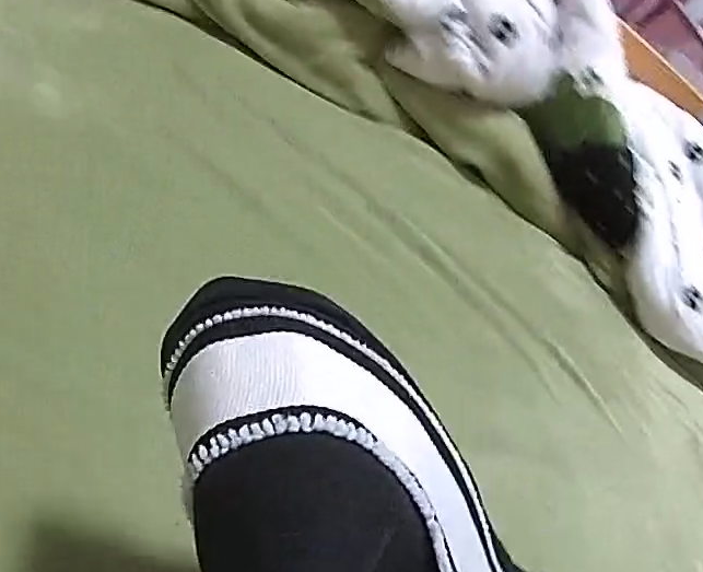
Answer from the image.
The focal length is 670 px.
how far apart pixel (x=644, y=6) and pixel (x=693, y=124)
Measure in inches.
~71.6 inches.
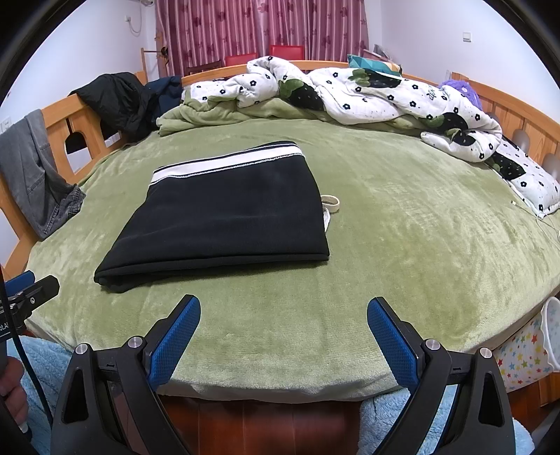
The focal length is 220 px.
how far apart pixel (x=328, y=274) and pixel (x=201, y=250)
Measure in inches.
~6.0 inches.
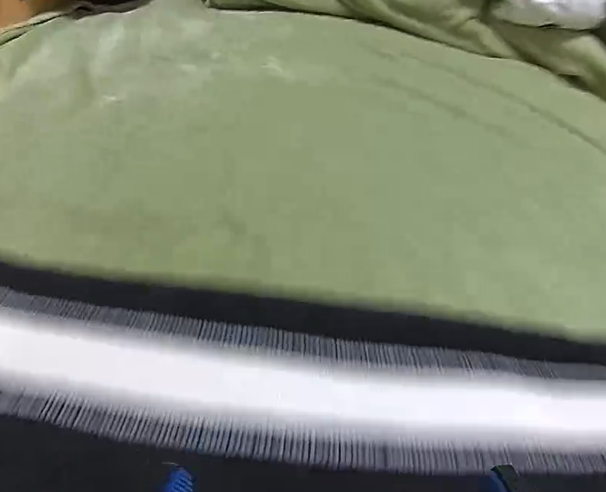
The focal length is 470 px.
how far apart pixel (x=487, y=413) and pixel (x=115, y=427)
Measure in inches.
~5.4 inches.
